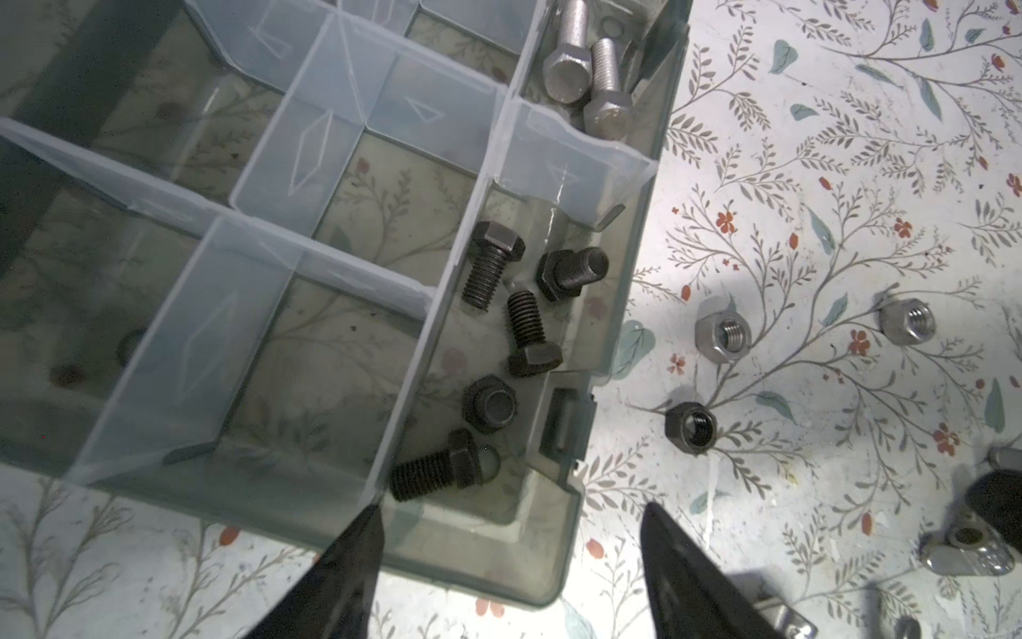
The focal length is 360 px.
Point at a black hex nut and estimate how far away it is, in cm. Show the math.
Pixel: (690, 422)
Edge pixels: (665, 428), (717, 428)
Size in pixels = 717 - 665 = 52 px
Real size: about 2.5 cm
Distance = focal length * real size / size in pixels = 360 * 2.5 / 52 = 17.3 cm
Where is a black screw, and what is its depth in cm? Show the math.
Pixel: (502, 247)
Edge pixels: (467, 303), (505, 227)
Size in pixels = sqrt((505 - 467)^2 + (303 - 227)^2) = 85 px
Real size: about 3.5 cm
Distance = focal length * real size / size in pixels = 360 * 3.5 / 85 = 14.8 cm
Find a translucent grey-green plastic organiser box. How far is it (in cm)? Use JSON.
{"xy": [360, 83], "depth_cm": 14.4}
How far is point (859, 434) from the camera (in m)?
0.20
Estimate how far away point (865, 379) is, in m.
0.21
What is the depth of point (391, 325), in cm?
16.1
